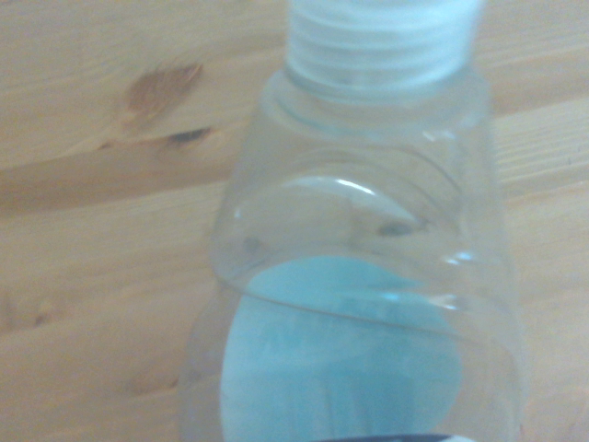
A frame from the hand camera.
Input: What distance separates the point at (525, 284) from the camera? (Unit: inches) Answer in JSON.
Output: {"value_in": 11.2}
